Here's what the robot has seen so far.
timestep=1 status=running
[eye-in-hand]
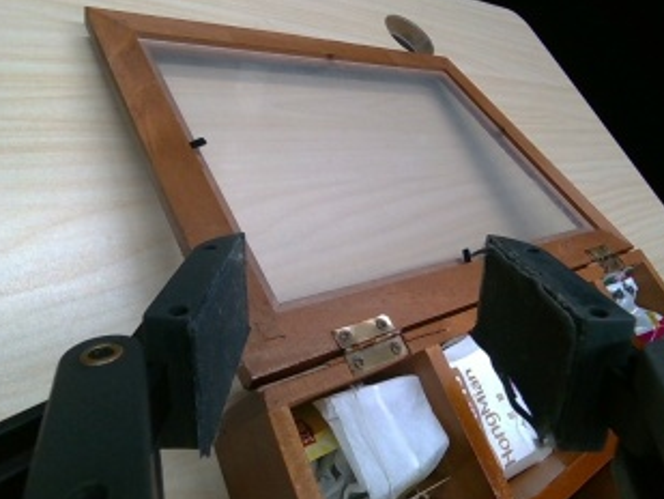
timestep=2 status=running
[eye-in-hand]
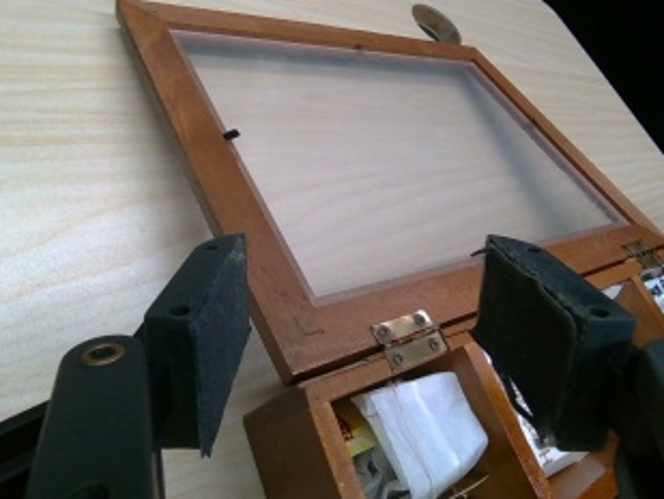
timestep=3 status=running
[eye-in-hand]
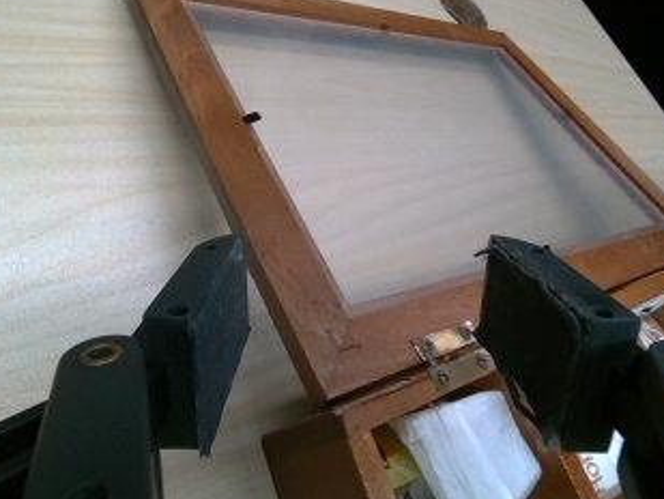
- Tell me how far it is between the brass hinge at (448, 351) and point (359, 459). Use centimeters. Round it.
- 4 centimetres.
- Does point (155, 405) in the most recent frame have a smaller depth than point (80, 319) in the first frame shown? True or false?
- True.
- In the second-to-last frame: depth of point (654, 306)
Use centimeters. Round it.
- 23 centimetres.
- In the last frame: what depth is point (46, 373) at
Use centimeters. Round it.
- 13 centimetres.
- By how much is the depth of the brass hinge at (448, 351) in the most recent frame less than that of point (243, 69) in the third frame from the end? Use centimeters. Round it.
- 13 centimetres.
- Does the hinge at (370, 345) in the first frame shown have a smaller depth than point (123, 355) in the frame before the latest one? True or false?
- False.
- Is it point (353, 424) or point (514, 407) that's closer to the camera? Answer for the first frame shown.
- Point (353, 424).
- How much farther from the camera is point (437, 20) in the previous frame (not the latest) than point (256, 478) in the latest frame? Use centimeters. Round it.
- 25 centimetres.
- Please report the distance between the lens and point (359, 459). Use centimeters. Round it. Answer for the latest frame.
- 10 centimetres.
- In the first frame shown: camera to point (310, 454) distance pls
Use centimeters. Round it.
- 14 centimetres.
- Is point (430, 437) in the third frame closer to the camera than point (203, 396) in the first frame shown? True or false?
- False.
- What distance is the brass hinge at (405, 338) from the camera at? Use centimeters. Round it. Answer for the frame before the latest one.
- 15 centimetres.
